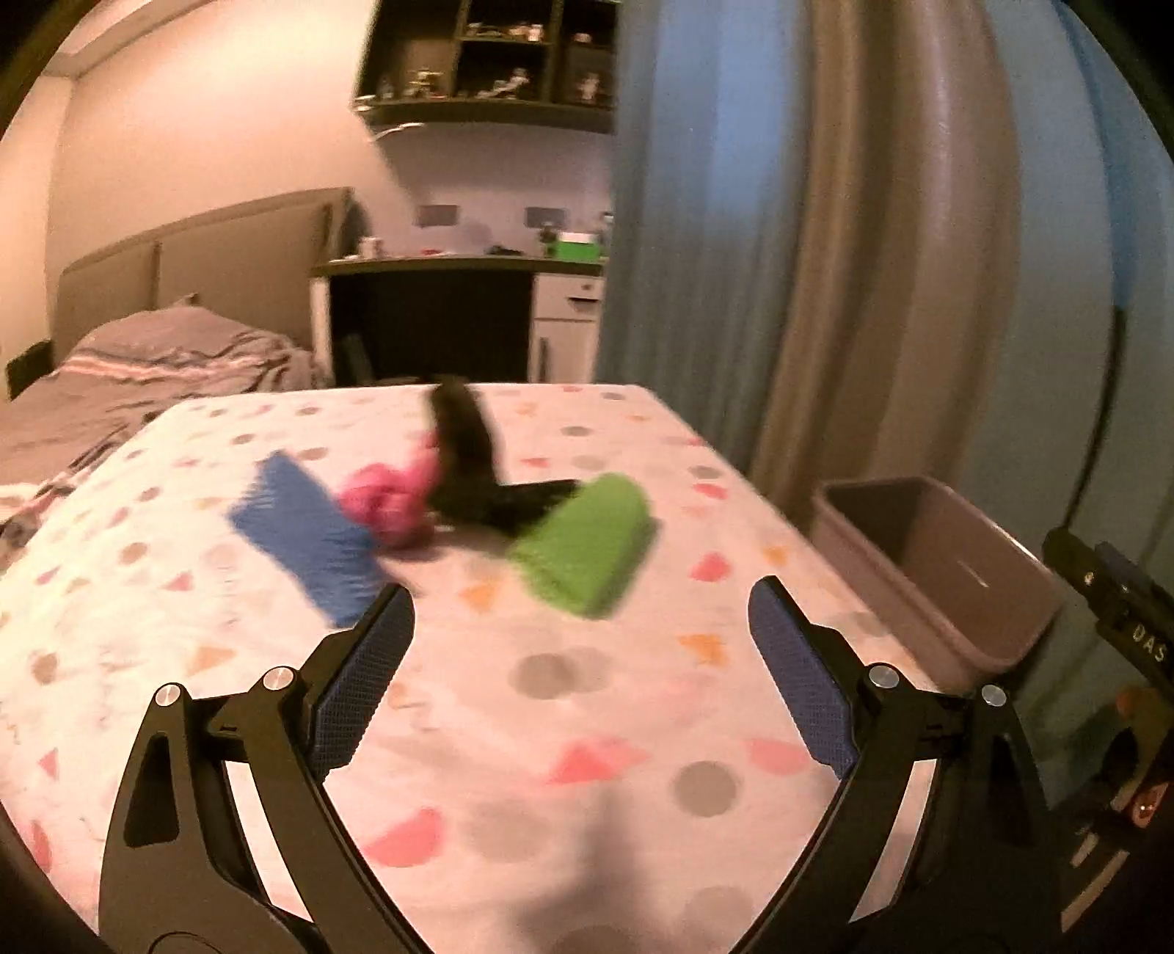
**What distance is the green cloth @ (580, 558) from the camera at, in inches? Answer in JSON.**
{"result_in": 10.3}

**Length of the straight line joining the blue cloth @ (287, 514) and the grey plastic bin @ (907, 548), in inches? Answer in JSON.**
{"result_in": 23.9}

**Does the green cloth @ (580, 558) surpass 4 inches in width? Answer in JSON.**
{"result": false}

